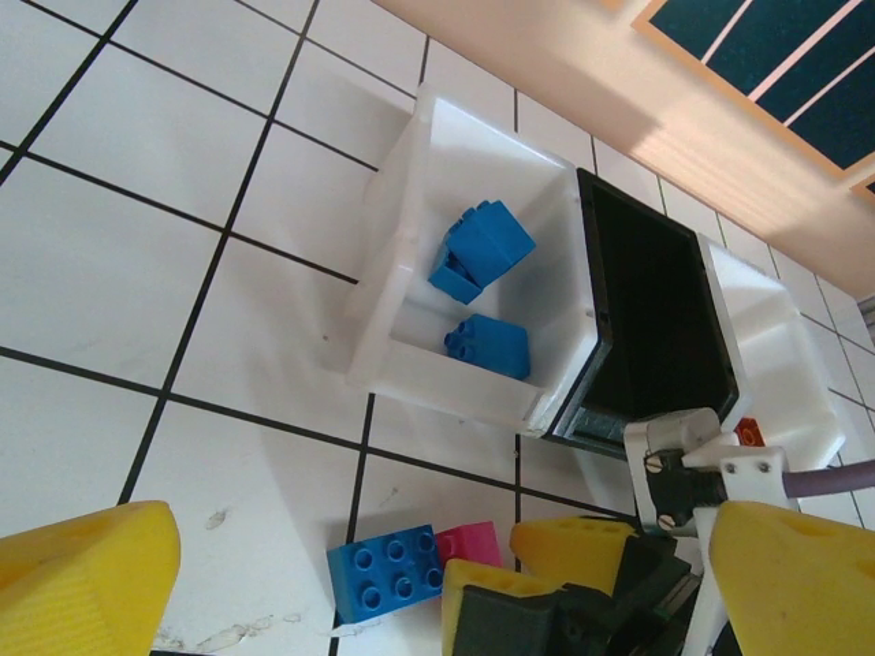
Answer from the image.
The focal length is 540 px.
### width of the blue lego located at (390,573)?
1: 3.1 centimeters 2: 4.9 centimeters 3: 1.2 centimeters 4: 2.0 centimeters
1

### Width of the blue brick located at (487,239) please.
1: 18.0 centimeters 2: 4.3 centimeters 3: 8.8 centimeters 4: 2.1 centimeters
2

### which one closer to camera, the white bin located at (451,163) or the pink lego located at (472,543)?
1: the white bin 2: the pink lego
2

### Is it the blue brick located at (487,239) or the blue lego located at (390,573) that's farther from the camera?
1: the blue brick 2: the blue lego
1

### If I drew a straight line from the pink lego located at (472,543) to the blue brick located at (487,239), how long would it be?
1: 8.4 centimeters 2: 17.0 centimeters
2

